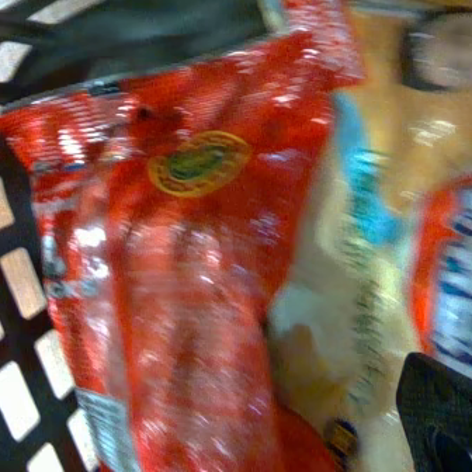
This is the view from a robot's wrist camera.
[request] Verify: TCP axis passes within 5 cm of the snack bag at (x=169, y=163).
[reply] yes
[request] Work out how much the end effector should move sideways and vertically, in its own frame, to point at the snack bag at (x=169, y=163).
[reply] 0.1 in to the left; 1.1 in up
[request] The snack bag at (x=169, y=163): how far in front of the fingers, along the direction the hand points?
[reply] 2.3 in
